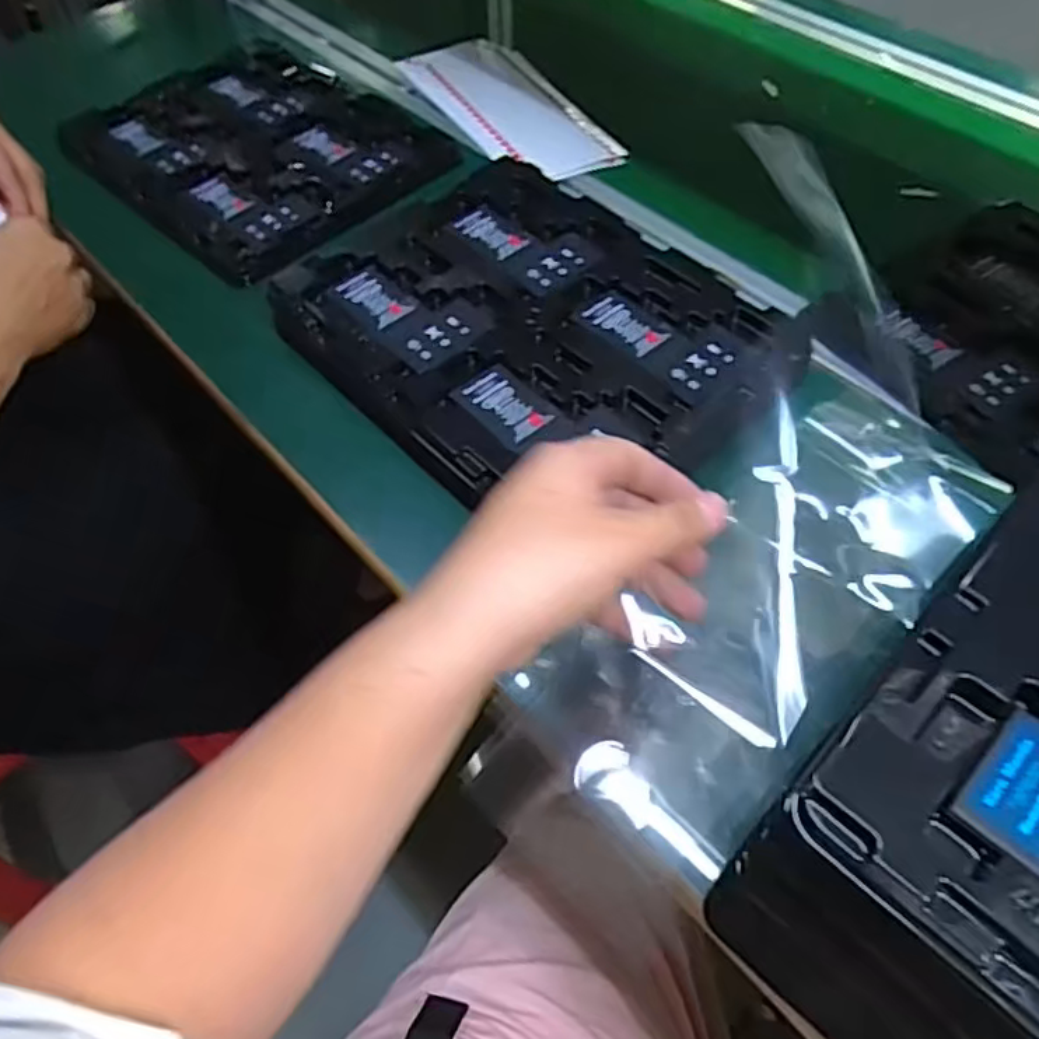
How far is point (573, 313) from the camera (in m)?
0.489
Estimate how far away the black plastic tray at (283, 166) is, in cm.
65.2
